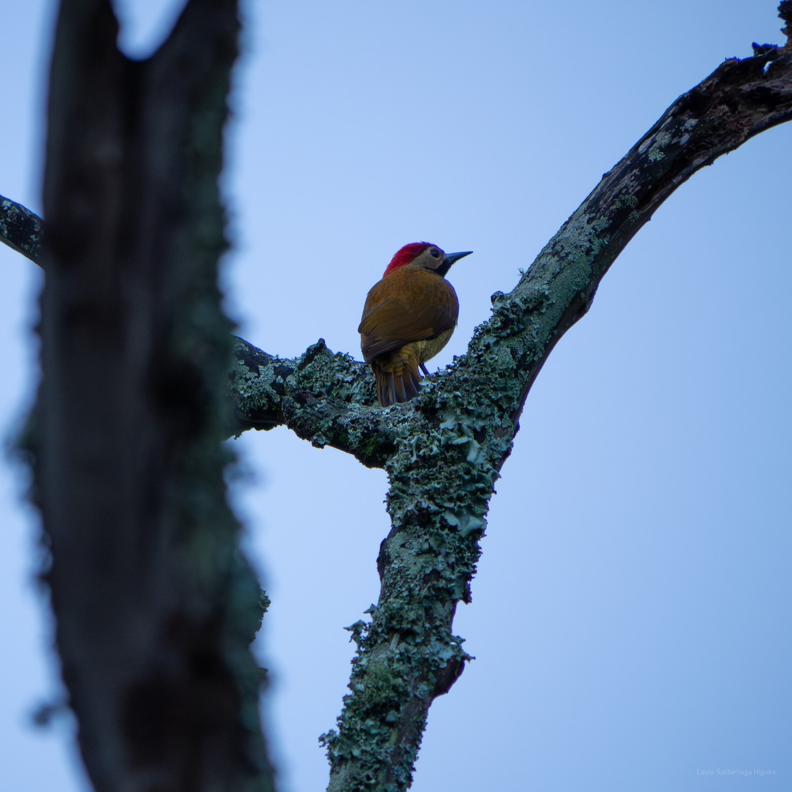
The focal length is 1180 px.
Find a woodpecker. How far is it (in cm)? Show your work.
Location: (408, 318)
Endpoints: (383, 405), (430, 244)
Apparent size = sqrt((430 - 383)**2 + (405 - 244)**2) = 168 px
Physical size ~ 12.8 cm
Distance from the camera = focal length * physical size / apparent size = 1180 * 12.8 / 168 = 89.9 cm
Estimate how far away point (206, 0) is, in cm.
38.3
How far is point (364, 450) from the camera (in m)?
0.618
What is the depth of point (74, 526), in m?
0.376
